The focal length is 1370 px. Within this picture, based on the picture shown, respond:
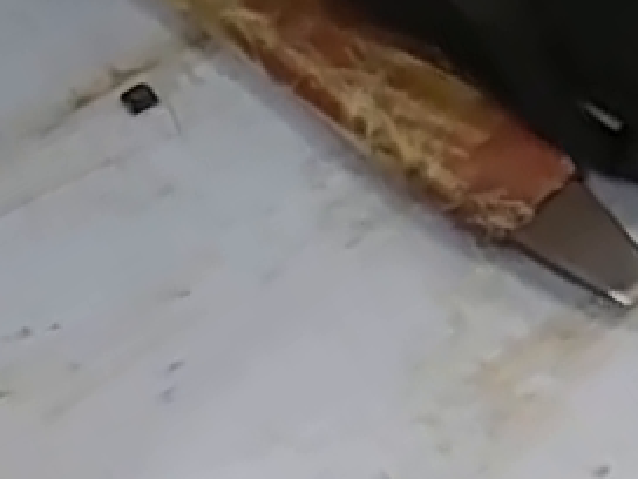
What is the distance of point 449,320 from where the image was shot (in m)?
0.335

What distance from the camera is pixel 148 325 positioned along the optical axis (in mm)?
332

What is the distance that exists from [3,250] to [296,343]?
0.077 metres

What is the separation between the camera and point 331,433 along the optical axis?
320 millimetres

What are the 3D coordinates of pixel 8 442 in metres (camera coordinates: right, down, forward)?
(-0.071, 0.046, 0.315)

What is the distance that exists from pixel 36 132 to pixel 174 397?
8.6cm

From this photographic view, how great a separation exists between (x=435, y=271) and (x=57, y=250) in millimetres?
94

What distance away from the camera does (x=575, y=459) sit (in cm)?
31.6

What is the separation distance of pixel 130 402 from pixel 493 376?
8.6 cm

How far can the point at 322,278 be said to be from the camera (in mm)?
341

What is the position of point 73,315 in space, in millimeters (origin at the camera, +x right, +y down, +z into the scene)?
(-59, 18, 332)

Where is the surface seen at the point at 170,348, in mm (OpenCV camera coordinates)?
(-36, 26, 329)

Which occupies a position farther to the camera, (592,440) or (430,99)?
(430,99)

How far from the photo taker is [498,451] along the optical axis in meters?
0.317

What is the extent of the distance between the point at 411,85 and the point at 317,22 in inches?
1.26

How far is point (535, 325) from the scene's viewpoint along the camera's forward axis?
33.4 centimetres

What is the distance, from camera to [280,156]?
362 mm

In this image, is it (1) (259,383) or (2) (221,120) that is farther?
(2) (221,120)

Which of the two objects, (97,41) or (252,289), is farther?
(97,41)

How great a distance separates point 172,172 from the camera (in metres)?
0.358

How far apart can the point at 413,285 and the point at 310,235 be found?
3.0 centimetres
